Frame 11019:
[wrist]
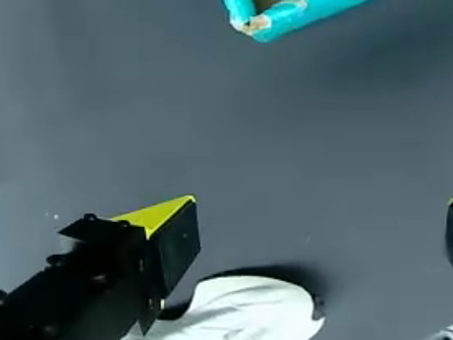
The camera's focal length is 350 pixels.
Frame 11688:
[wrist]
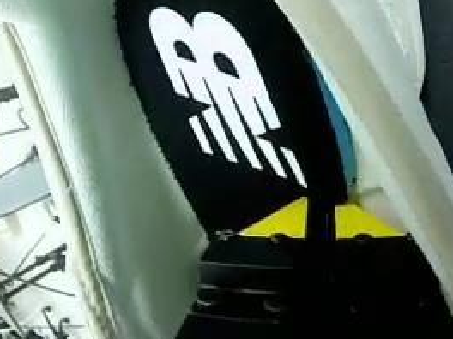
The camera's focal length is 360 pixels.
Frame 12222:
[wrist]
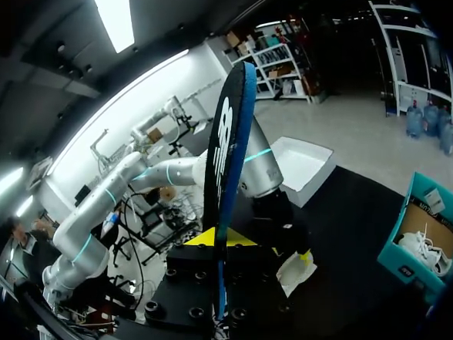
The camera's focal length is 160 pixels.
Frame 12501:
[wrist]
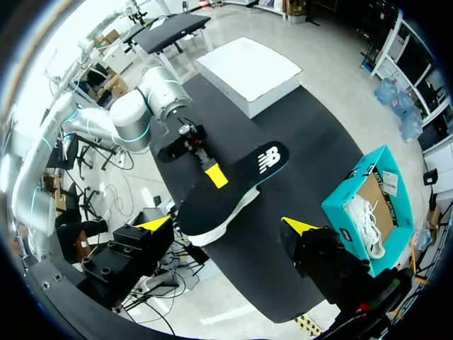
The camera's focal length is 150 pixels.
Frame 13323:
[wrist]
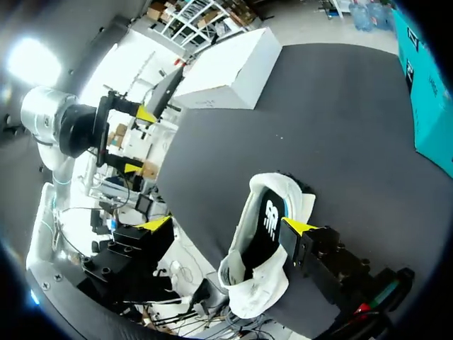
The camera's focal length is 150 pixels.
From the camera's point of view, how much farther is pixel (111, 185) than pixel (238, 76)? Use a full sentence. Pixel (111, 185) is farther from the camera than pixel (238, 76) by 122.5 centimeters.
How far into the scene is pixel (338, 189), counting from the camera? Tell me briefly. Pixel (338, 189) appears at a camera distance of 19.6 centimeters.
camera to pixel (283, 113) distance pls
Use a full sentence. In this image, the depth of pixel (283, 113) is roughly 30.9 centimeters.
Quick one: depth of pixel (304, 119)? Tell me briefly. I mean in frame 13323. The depth of pixel (304, 119) is 27.0 centimeters.
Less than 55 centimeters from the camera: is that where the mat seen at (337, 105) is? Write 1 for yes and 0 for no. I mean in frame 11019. 1
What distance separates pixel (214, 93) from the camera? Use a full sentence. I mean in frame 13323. From where the picture was taken, pixel (214, 93) is about 37.8 centimeters away.
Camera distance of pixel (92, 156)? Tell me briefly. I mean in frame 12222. The z-distance from the camera to pixel (92, 156) is 356.0 centimeters.
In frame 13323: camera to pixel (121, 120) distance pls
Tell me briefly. Pixel (121, 120) sits 314.6 centimeters from the camera.
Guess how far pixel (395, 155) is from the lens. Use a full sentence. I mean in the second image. The estimated depth of pixel (395, 155) from the camera is 5.3 centimeters.
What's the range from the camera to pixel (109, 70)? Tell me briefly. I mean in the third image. The distance between the lens and pixel (109, 70) is 284.0 centimeters.
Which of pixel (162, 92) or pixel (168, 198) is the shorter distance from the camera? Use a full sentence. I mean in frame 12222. Comparing pixel (162, 92) with pixel (168, 198), the nearer to the camera is pixel (168, 198).
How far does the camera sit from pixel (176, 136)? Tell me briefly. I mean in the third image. Along the camera's viewing axis, pixel (176, 136) is 288.3 centimeters out.
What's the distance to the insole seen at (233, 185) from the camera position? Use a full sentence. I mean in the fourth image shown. The camera's distance to the insole seen at (233, 185) comes out to 26.8 centimeters.
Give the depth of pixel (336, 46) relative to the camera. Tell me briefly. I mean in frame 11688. Along the camera's viewing axis, pixel (336, 46) is 4.6 centimeters out.
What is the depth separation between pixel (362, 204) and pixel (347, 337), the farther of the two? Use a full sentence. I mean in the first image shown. The depth gap between pixel (362, 204) and the farther pixel (347, 337) is 6.0 centimeters.
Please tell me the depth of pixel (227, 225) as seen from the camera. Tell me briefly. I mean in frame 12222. The range from the camera to pixel (227, 225) is 8.9 centimeters.
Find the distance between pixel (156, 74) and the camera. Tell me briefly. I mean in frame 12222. The z-distance from the camera to pixel (156, 74) is 370.0 centimeters.
